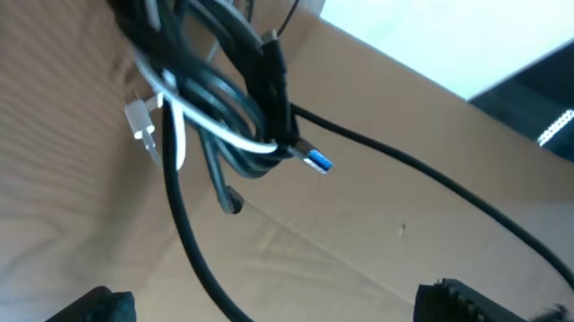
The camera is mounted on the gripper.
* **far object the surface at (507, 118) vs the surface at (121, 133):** the surface at (507, 118)
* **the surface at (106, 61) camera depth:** 19.8cm
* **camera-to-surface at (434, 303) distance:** 8.7cm
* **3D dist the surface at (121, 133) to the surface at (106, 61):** 8.4cm
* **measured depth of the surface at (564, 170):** 85.7cm
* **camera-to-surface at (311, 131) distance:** 79.7cm
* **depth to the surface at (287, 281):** 72.8cm
